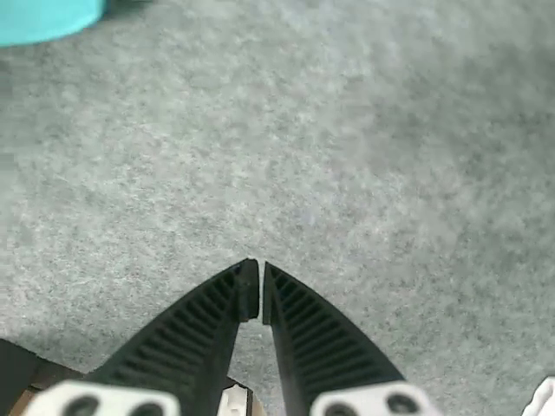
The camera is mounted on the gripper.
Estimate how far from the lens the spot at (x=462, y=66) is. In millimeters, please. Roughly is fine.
The camera is 175 millimetres from the spot at (x=462, y=66).
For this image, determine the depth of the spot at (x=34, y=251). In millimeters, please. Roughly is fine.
It's 229 millimetres away.
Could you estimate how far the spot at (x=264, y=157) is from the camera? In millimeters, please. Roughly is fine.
I'd estimate 198 millimetres.
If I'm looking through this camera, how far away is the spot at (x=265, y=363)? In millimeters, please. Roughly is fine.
The depth is 263 millimetres.
